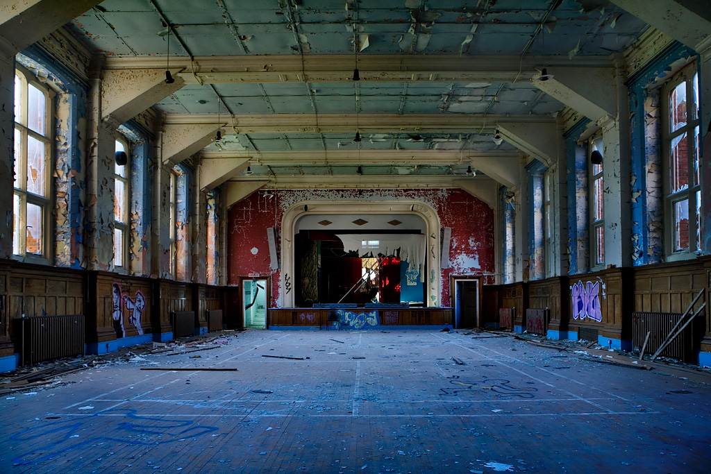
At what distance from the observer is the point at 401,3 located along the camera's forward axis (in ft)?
27.3

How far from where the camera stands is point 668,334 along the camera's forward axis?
8281 millimetres

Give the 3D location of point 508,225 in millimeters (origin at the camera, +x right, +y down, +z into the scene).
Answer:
(5319, -410, 18891)

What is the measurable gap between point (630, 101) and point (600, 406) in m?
7.15

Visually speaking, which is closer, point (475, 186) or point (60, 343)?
point (60, 343)

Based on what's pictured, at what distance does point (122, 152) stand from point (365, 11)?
21.4ft

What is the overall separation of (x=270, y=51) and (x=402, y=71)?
2.51 metres

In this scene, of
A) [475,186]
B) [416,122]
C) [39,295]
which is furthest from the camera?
[475,186]

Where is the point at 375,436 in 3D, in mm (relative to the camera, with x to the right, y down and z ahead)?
(148, 1493, 4074)

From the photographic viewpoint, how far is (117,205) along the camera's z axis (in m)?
12.2

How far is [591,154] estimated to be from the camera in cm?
1227

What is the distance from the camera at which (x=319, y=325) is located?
19672 mm

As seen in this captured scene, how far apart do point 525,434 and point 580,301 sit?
9.10 meters

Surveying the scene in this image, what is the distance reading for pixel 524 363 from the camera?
28.0 ft

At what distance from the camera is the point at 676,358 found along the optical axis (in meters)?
8.15

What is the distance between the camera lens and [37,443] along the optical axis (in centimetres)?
390

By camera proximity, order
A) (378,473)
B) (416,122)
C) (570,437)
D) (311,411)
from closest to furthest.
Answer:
(378,473), (570,437), (311,411), (416,122)

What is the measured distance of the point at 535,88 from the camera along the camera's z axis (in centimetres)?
1186

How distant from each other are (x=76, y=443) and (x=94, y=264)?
6.84 metres

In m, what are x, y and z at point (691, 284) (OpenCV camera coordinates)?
(5.08, 0.71, 8.23)

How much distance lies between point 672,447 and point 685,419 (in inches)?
39.8

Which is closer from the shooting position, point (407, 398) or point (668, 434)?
point (668, 434)

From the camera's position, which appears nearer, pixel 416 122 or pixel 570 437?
pixel 570 437
